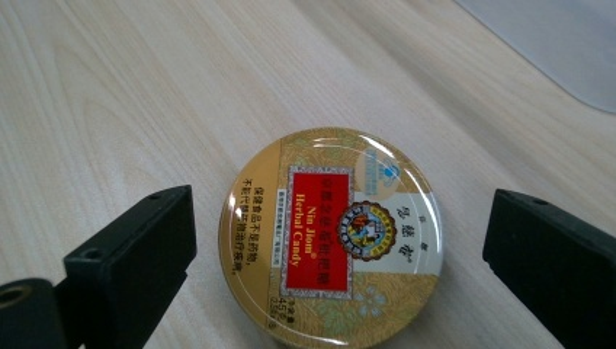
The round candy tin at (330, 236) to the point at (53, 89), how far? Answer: 15.1 centimeters
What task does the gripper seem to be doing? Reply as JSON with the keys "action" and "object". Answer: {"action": "reaching to grasp or having just released", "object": "Nin Jiom Herbal Candy tin"}
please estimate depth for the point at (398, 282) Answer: 9.2 centimeters
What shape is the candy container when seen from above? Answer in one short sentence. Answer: It is round.
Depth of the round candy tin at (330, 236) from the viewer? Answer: 9.7 centimeters
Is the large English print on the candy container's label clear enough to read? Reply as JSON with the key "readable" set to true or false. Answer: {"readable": true}
